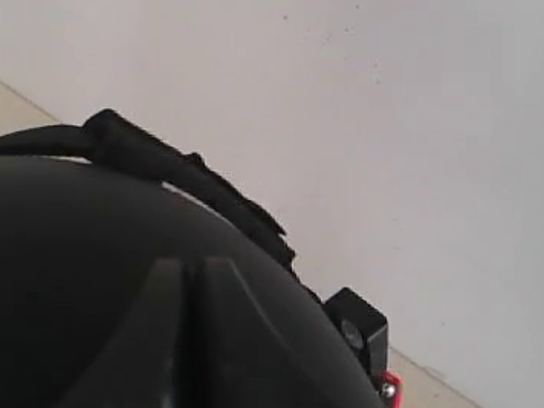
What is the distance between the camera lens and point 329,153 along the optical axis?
2.066 ft

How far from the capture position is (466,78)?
0.514 meters

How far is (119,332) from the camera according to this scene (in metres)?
0.094

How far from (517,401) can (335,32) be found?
13.58 inches

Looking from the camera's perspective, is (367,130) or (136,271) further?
(367,130)

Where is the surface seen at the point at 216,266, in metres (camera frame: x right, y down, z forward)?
(-0.008, 0.009, 0.114)

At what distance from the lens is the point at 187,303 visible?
102 mm

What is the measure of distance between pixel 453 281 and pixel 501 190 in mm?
110

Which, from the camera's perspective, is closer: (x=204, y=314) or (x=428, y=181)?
(x=204, y=314)

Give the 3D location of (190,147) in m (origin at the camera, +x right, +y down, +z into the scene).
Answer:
(-0.079, -0.055, 0.732)

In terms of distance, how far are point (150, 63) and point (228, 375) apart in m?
0.634

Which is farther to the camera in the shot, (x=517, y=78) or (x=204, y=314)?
(x=517, y=78)

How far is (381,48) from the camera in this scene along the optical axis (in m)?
0.538

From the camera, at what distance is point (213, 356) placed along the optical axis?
0.297 ft

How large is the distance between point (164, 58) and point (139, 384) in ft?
2.036

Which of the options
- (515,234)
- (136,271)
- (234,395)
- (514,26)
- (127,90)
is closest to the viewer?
(234,395)

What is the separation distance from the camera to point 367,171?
61.7 cm

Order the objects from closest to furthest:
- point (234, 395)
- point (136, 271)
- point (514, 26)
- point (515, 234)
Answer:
point (234, 395), point (136, 271), point (514, 26), point (515, 234)

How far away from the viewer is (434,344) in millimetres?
693

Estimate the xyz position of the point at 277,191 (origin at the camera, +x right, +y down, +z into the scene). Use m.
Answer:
(0.005, -0.011, 0.696)

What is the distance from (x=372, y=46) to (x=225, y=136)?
0.197m

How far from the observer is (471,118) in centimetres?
53.2

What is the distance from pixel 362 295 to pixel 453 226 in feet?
0.458
